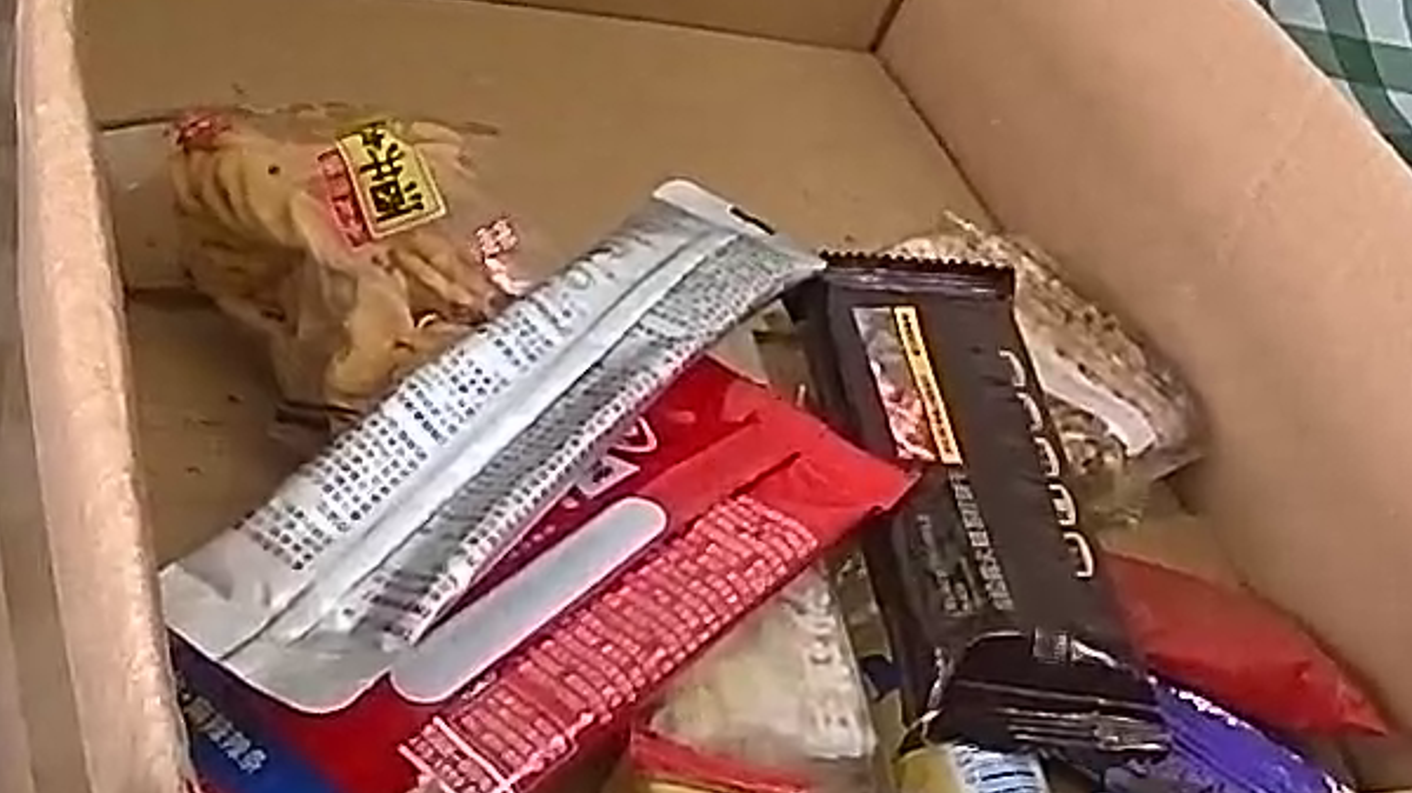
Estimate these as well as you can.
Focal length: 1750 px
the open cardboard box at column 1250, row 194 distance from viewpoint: 40.5 cm
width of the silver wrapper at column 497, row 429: 3.2 cm
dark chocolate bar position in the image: column 956, row 464
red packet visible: yes
